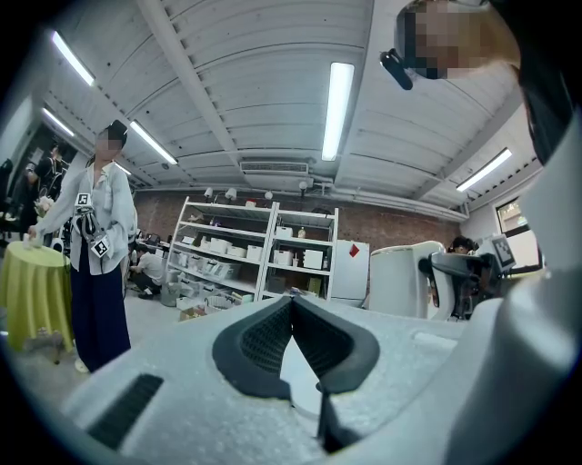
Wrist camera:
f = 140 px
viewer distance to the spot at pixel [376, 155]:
1.9 meters.
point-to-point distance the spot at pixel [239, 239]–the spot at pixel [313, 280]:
1.7 meters.
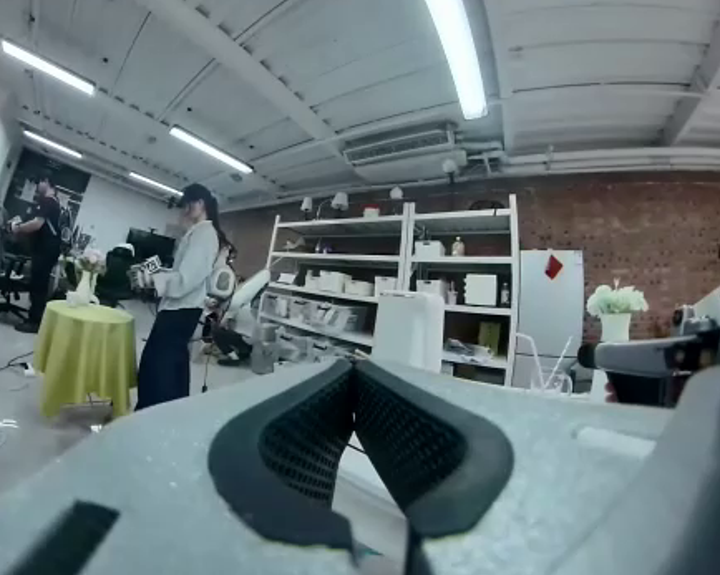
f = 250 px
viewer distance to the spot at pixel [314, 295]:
3.3 meters.
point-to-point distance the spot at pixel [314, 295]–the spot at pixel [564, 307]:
2.7 meters.
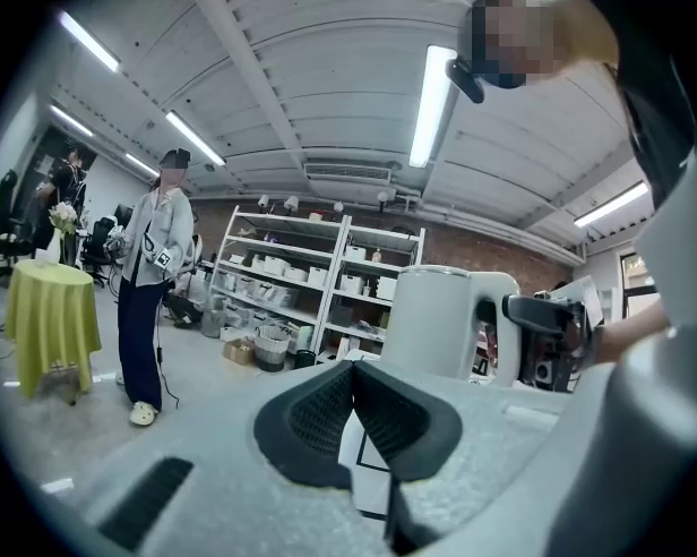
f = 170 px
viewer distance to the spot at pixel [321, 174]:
2.3 meters.
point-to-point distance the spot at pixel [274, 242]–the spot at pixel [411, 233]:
2.0 meters.
